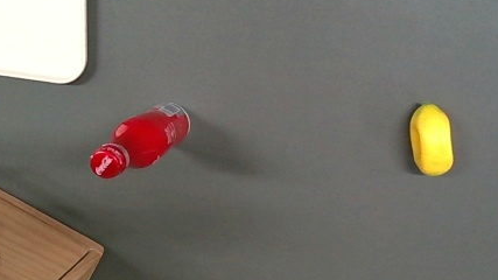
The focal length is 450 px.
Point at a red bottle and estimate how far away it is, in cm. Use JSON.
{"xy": [147, 134], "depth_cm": 44.2}
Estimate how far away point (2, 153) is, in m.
0.576
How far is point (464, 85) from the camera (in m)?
0.530
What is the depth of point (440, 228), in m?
0.589
